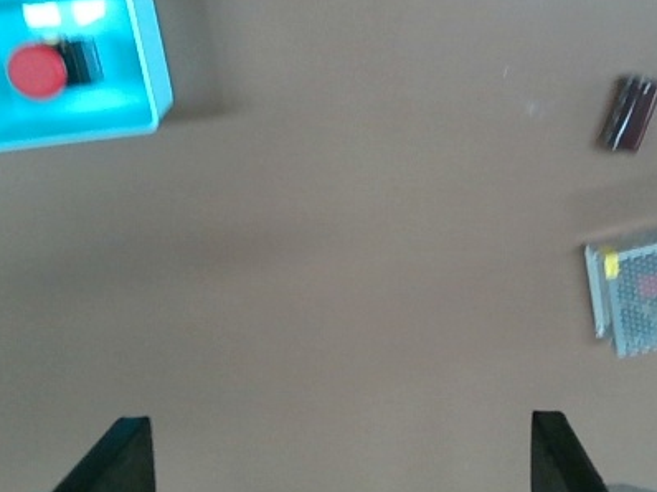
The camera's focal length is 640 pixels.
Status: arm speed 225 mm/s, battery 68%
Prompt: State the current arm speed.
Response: The arm speed is 225 mm/s.

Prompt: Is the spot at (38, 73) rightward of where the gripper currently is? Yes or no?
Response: no

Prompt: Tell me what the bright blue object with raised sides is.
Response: It looks like a plastic tray or bin.

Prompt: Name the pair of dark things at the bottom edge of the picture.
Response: The gripper's fingers

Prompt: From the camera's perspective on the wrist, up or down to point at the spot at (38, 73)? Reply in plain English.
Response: I'd say up.

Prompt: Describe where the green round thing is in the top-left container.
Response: The round thing in that container is red, not green, and it sits beside a dark object.

